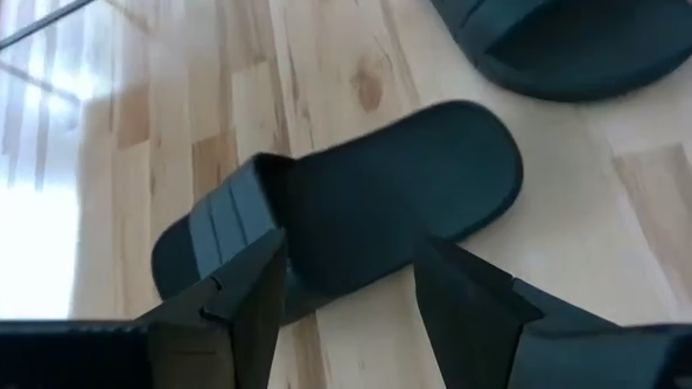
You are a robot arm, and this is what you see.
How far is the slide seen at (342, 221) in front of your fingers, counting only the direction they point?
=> ~0.093 metres
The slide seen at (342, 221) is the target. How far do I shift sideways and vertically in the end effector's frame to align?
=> right 0.001 metres; down 0.036 metres
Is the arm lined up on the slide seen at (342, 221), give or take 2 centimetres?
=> no
